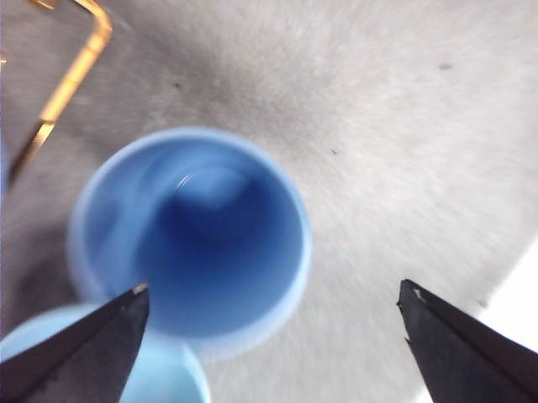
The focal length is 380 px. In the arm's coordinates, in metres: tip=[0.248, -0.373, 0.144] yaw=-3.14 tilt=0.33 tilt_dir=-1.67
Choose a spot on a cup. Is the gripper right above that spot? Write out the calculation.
Cup: pixel (189, 213)
Spot straight below the gripper: (270, 242)
Offset right in the picture ~ -0.050 m
Offset up in the picture ~ 0.020 m
Picture right, in the arm's axes = (cos(yaw), sin(yaw)) = (cos(-3.14), sin(-3.14)) = (-1.000, -0.002)
Picture up, in the arm's axes = (-sin(yaw), cos(yaw)) = (0.002, -1.000)
Move = offset right * picture right + offset up * picture up = -0.050 * (-1.000, -0.002) + 0.020 * (0.002, -1.000) = (0.050, -0.020) m
Goal = tip + move = (0.248, -0.373) + (0.050, -0.020) = (0.298, -0.393) m
Distance to move = sqrt(0.050**2 + (-0.020)**2) = 0.054 m
Lined up (within 0.02 m)? 0.054 >= 0.02, so no
